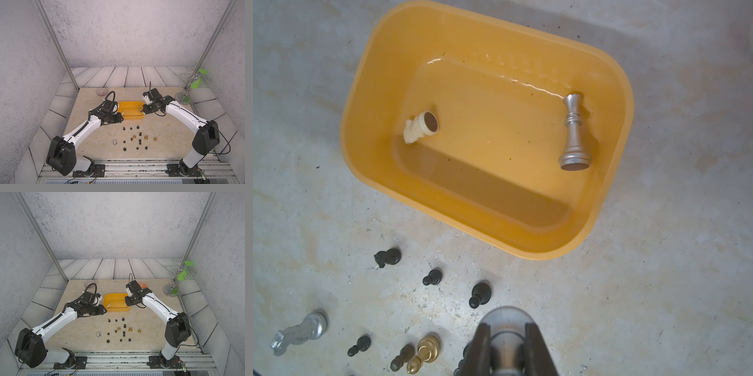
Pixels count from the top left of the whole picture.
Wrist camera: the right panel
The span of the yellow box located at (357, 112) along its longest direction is 24 cm.
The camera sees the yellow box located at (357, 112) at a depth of 23 cm.
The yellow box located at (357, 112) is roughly 17 cm across.
